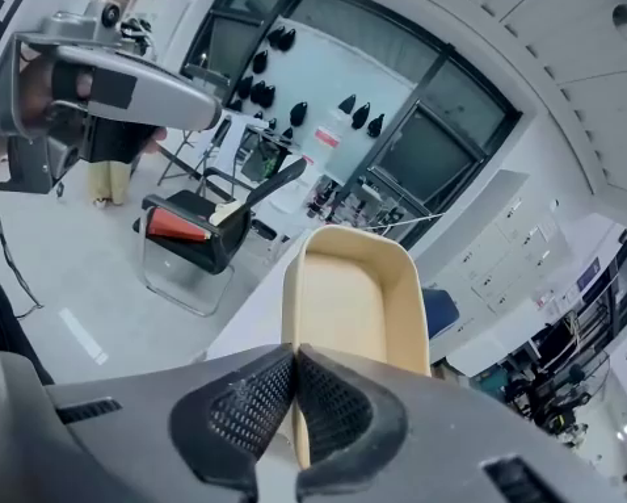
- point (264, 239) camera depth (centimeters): 217.1
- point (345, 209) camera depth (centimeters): 257.8
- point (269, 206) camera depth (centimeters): 199.0
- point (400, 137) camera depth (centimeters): 208.9
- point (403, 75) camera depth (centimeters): 170.0
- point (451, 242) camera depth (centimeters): 169.2
